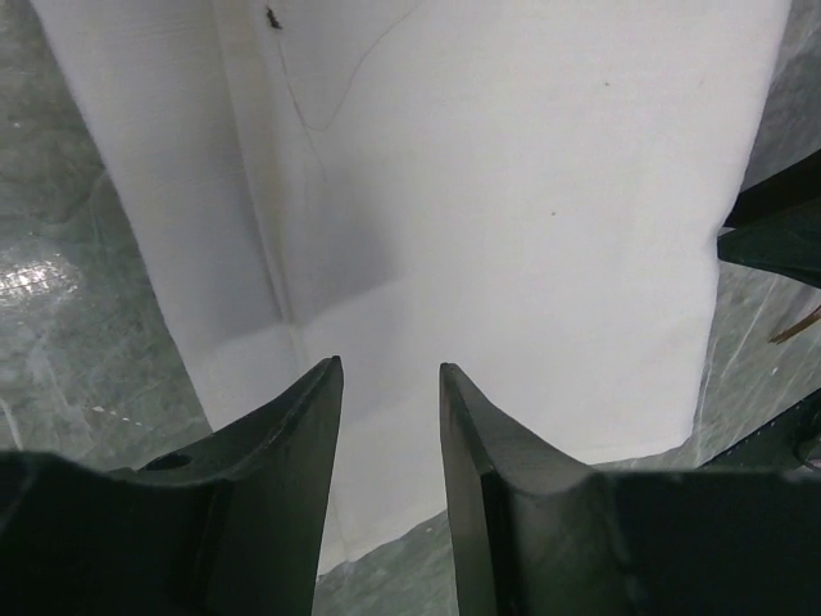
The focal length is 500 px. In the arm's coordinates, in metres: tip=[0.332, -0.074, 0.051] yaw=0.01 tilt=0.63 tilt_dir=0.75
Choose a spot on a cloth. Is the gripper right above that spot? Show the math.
Cloth: pixel (515, 191)
Spot straight below the gripper: (339, 314)
Gap right in the image ≈ 0.073 m
Gap up in the image ≈ 0.037 m
Image right, in the arm's axes = (cos(yaw), sin(yaw)) = (cos(0.01), sin(0.01)) = (1.000, 0.010)
Image up, in the arm's axes = (-sin(yaw), cos(yaw)) = (-0.010, 1.000)
Move = gap right × image right + gap up × image up = 0.073 × (1.000, 0.010) + 0.037 × (-0.010, 1.000) = (0.073, 0.038) m
Target = tip + move = (0.332, -0.074) + (0.073, 0.038) = (0.405, -0.036) m
Distance to move = √(0.073² + 0.038²) = 0.082 m
Lined up (within 0.02 m)? 0.082 ≥ 0.02, so no
